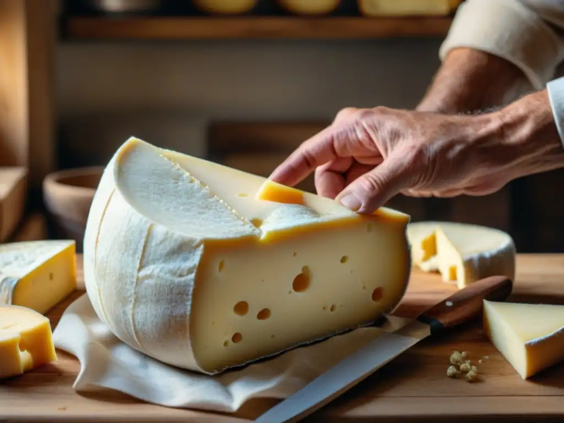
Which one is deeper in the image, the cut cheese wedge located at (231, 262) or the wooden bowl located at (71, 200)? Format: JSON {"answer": "wooden bowl"}
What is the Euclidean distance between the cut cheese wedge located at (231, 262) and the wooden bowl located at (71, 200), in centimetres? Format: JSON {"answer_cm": 36.7}
